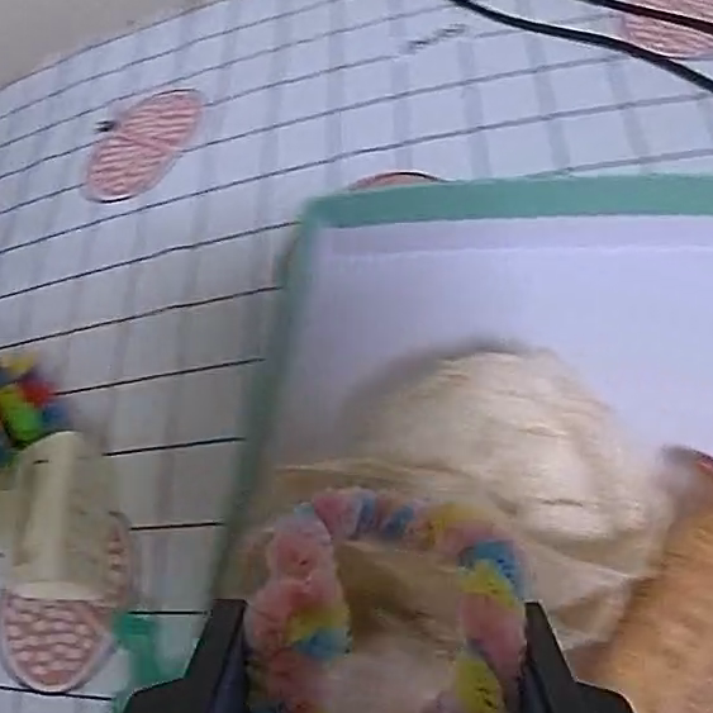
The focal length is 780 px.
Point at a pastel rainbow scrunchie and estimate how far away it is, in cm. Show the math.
Position in the image: (294, 630)
Endpoints: (247, 650), (523, 650)
Span in the image = 523 - 247 = 276 px
Physical span: about 4.0 cm
Distance from the camera = focal length * physical span / span in the image = 780 * 4.0 / 276 = 11.3 cm
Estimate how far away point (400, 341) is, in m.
0.251
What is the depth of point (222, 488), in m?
0.254
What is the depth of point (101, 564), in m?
0.248
